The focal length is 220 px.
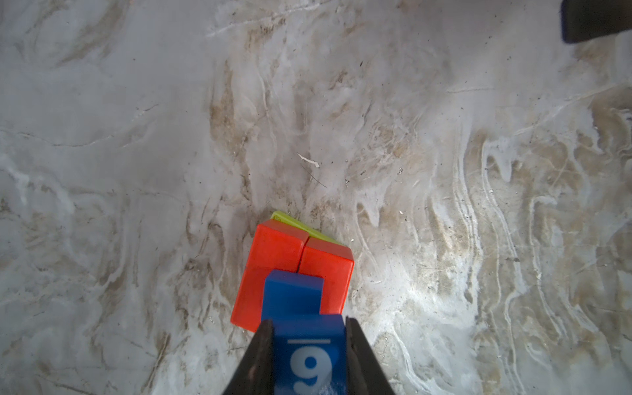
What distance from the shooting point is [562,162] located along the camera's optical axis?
0.494ft

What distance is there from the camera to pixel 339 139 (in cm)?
16.5

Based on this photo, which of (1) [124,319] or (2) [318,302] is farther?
(1) [124,319]

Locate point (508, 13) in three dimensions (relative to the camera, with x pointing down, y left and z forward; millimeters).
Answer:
(-121, -131, 148)

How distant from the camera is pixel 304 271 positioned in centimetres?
12.7

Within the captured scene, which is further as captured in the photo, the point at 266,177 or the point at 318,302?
the point at 266,177

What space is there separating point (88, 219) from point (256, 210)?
149 mm

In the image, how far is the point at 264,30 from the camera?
165mm

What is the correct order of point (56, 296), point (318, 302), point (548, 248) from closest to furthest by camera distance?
point (318, 302) < point (548, 248) < point (56, 296)

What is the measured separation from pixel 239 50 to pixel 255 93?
3.3cm

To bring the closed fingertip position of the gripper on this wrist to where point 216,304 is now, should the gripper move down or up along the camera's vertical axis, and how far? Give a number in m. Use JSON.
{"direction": "down", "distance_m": 0.024}

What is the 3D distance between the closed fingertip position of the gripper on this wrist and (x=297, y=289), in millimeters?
23

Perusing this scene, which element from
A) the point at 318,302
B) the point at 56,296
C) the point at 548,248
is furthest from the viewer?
the point at 56,296

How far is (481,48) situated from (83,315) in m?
0.37

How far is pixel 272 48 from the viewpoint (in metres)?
0.17

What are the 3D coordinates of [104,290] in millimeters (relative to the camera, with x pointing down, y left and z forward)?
(67, 180, 192)

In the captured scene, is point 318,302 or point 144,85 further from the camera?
point 144,85

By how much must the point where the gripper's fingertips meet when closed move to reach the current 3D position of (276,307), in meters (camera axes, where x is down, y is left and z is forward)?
(-0.003, 0.017, 0.019)

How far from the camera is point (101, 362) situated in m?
0.20

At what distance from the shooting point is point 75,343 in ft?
0.65

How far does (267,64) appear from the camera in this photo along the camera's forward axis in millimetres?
167

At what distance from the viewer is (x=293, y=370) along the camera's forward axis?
8.8cm

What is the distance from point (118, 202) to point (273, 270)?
0.517 ft

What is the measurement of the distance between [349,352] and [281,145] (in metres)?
0.13

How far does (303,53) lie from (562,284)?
0.787ft

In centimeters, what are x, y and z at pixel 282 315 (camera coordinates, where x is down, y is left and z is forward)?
(5.1, 1.5, 11.3)

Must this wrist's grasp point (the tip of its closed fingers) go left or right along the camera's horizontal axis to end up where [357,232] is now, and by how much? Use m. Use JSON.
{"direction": "right", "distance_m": 0.035}
